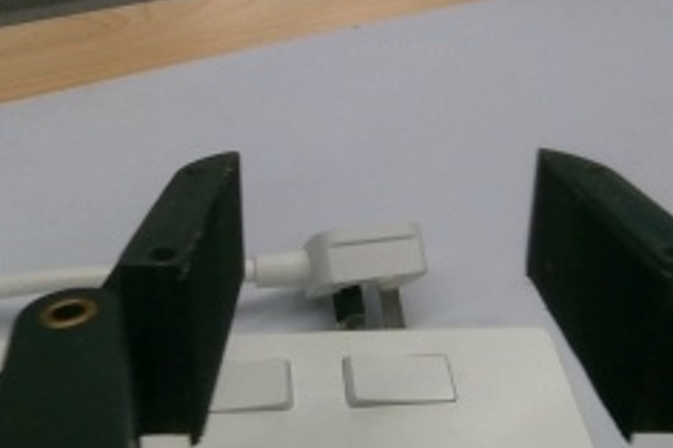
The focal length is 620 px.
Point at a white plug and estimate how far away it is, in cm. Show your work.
Position in the image: (346, 258)
Edge pixels: (331, 233), (338, 289)
Size in pixels = √((338 - 331)² + (289 - 233)²) = 56 px
True size ≈ 1.7 cm
Depth = focal length × true size / size in pixels = 620 × 1.7 / 56 = 18.8 cm
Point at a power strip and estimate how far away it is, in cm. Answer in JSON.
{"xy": [417, 415], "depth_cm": 16.0}
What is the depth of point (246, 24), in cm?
36.9
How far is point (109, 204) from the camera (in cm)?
23.4
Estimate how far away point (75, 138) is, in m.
0.258
